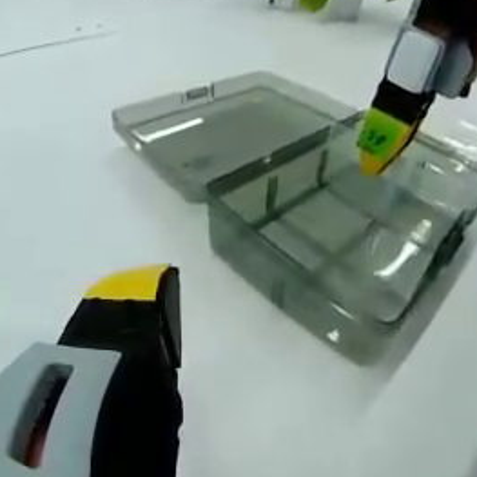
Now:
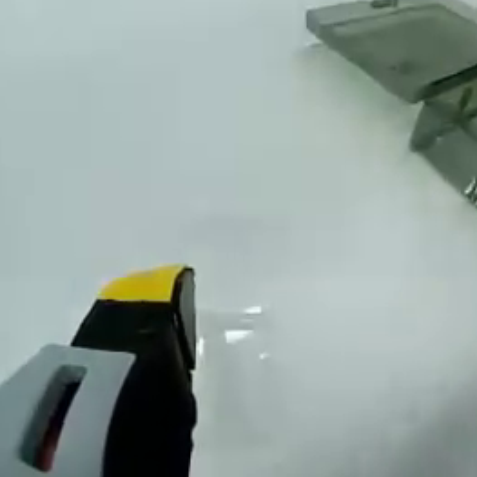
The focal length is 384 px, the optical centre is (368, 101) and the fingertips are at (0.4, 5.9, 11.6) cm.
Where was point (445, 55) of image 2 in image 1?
[251, 144]
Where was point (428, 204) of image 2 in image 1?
[231, 316]
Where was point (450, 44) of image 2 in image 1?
[264, 129]
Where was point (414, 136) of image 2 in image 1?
[213, 239]
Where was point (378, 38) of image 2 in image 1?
[181, 134]
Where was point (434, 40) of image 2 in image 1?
[245, 127]
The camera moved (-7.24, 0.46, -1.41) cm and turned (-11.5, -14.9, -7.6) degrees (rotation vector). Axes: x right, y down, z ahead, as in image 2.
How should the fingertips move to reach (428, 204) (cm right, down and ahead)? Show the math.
Match in image 1: (231, 316)
Lens distortion: too large to triangulate
Estimated depth ≈ 21.7 cm
Right of the camera ≈ 3.5 cm
Down from the camera ≈ 6.0 cm
From the fingertips = (right, down, depth) - fingertips = (3.5, 6.0, 21.7) - (0.4, 5.9, 11.6) = (3.1, 0.1, 10.1) cm
Between the fingers? no
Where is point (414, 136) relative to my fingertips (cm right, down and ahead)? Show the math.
Match in image 1: (213, 239)
Lens distortion: too large to triangulate
Estimated depth ≈ 24.5 cm
Right of the camera = (x - centre x) × depth / focal length = (414 - 368) × 24.5 / 384 = 2.9 cm
Down from the camera = (y - centre y) × depth / focal length = (136 - 101) × 24.5 / 384 = 2.2 cm
From the fingertips = (right, down, depth) - fingertips = (2.9, 2.2, 24.5) - (0.4, 5.9, 11.6) = (2.5, -3.7, 12.9) cm
Between the fingers? no
